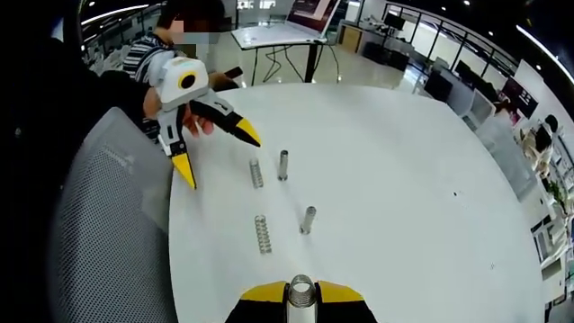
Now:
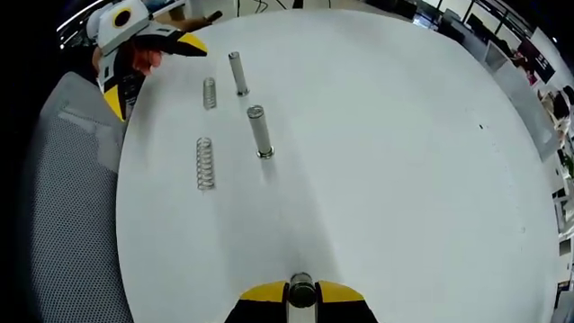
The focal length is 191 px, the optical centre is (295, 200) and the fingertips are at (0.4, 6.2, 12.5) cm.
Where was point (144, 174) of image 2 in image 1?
[204, 232]
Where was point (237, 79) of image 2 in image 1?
[278, 166]
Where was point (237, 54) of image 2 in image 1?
[286, 153]
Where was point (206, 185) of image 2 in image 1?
[265, 250]
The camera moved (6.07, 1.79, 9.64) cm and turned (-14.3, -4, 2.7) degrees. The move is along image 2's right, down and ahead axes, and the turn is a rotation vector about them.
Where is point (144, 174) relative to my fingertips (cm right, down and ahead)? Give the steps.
Same point in image 1: (204, 232)
Lens distortion: too large to triangulate
Depth by eye: about 17.0 cm
Right of the camera: about -17.6 cm
Down from the camera: about -3.1 cm
Offset = (right, down, depth) - fingertips = (-17.6, -3.1, 17.0) - (0.4, 6.2, 12.5) = (-18.0, -9.3, 4.5) cm
Between the fingers? no
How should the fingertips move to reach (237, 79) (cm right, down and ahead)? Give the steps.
Same point in image 1: (278, 166)
Lens distortion: too large to triangulate
Depth by eye: about 17.8 cm
Right of the camera: about -6.6 cm
Down from the camera: about -13.8 cm
Offset = (right, down, depth) - fingertips = (-6.6, -13.8, 17.8) - (0.4, 6.2, 12.5) = (-7.0, -20.0, 5.3) cm
Between the fingers? no
